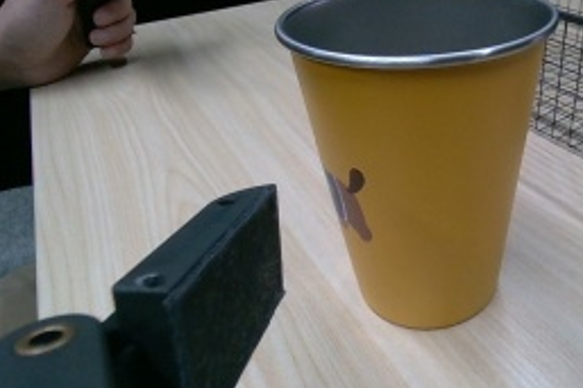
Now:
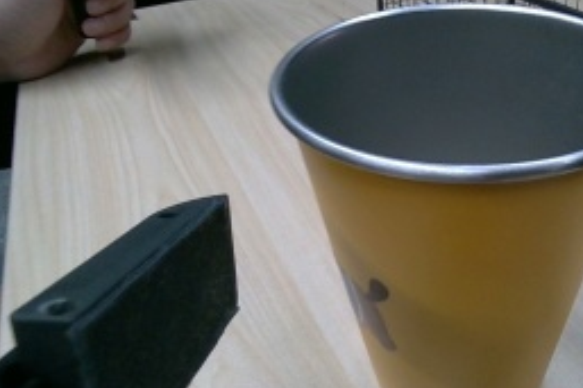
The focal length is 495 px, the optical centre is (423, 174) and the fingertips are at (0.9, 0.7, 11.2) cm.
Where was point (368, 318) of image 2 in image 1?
[350, 213]
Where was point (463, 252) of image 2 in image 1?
[418, 133]
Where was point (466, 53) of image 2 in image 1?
[424, 20]
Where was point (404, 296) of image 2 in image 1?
[377, 183]
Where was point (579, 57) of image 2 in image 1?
[507, 15]
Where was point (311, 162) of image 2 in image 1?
[302, 73]
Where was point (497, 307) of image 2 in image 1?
[447, 186]
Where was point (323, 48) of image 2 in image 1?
[312, 9]
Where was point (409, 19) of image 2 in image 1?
out of view
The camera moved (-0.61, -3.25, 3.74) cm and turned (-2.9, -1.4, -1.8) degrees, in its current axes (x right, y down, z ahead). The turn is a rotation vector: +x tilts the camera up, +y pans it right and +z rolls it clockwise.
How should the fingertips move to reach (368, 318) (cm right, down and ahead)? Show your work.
Match in image 1: (350, 213)
Lens distortion: small
Corrected for the turn = (350, 213) rotated by (2.9, 1.4, 1.8) degrees = (362, 186)
Shift in y = 186 - 318 = -132 px
Pixels from centre = 186 - 174 = 12 px
Depth = (focal length * move down - pixels from centre * move ahead) / shift = (495 * (-3.25) - 12 * 3.74) / (-132) = (-1608.75 - 44.88) / (-132) = -1653.63 / (-132) = 12.5 cm
Right of the camera = (x - centre x) * depth / focal length = (368 - 423) * 12.5 / 495 = -1.4 cm
Down from the camera = (y - centre y) * depth / focal length = (318 - 174) * 12.5 / 495 = 3.6 cm
Offset = (right, down, depth) - fingertips = (-1.4, 3.6, 12.5) - (0.9, 0.7, 11.2) = (-2.3, 2.9, 1.3) cm
Would the fingertips close on that exact spot? no
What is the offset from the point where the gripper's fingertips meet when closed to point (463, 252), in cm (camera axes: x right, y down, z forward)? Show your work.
Match in image 1: (418, 133)
Lens distortion: small
Corrected for the turn = (418, 133) rotated by (2.9, 1.4, 1.8) degrees = (432, 108)
Shift in y = 108 - 252 = -144 px
Pixels from centre = 108 - 174 = -66 px
Depth = (focal length * move down - pixels from centre * move ahead) / shift = (495 * (-3.25) - (-66) * 3.74) / (-144) = (-1608.75 - (-246.84)) / (-144) = -1361.91 / (-144) = 9.5 cm
Right of the camera = (x - centre x) * depth / focal length = (463 - 423) * 9.5 / 495 = 0.8 cm
Down from the camera = (y - centre y) * depth / focal length = (252 - 174) * 9.5 / 495 = 1.5 cm
Offset = (right, down, depth) - fingertips = (0.8, 1.5, 9.5) - (0.9, 0.7, 11.2) = (-0.1, 0.8, -1.7) cm
Would the fingertips close on that exact spot? yes
